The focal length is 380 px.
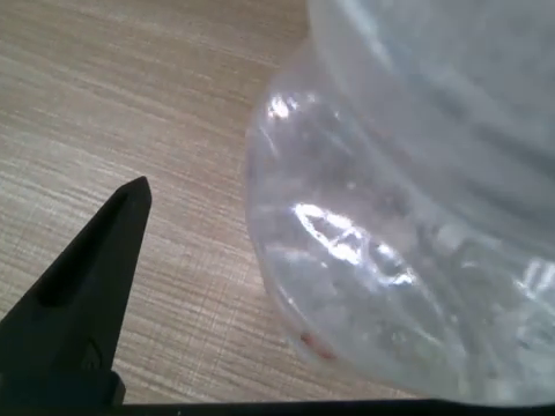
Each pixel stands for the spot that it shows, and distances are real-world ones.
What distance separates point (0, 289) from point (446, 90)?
272 millimetres

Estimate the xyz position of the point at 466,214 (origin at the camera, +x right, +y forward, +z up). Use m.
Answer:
(0.103, 0.210, -0.003)

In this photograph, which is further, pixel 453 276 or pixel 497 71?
pixel 497 71

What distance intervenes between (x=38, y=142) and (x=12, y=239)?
0.190 ft

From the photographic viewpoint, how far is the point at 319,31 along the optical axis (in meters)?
0.253

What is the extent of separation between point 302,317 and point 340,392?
0.118 feet

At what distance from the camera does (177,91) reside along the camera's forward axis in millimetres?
225

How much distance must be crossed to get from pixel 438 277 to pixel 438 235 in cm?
2.4

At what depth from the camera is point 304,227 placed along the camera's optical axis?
7.81 inches

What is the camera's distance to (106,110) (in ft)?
0.715

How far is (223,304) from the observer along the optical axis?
177 millimetres

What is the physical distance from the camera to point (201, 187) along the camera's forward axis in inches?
7.91

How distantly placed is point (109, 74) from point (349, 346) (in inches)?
8.24

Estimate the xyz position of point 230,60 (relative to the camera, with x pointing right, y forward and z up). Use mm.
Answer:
(-30, 236, 93)

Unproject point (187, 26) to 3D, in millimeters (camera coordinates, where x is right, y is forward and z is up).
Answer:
(-60, 247, 121)

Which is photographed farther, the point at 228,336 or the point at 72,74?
the point at 72,74

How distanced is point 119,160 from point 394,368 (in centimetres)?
17.8

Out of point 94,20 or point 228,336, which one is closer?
point 228,336

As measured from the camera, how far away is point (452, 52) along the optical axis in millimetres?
248

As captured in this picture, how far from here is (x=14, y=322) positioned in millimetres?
69

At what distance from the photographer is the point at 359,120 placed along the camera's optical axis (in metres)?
0.228
